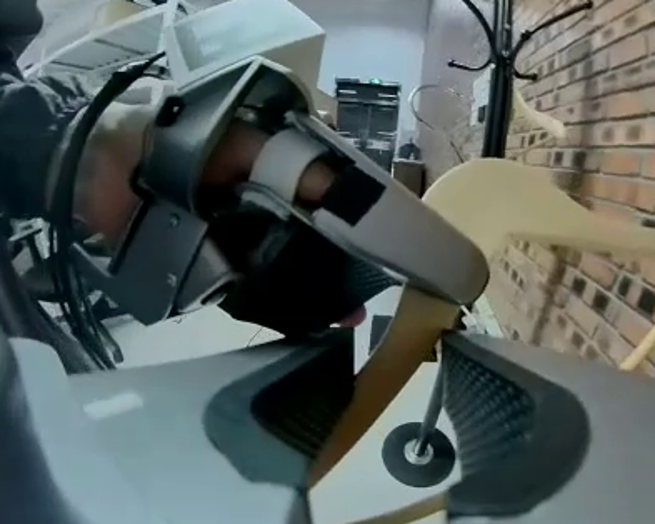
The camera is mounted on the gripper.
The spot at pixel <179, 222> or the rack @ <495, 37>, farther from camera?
The rack @ <495, 37>

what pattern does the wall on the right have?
brick pattern

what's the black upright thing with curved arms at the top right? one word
coatrack

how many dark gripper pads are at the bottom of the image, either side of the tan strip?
two

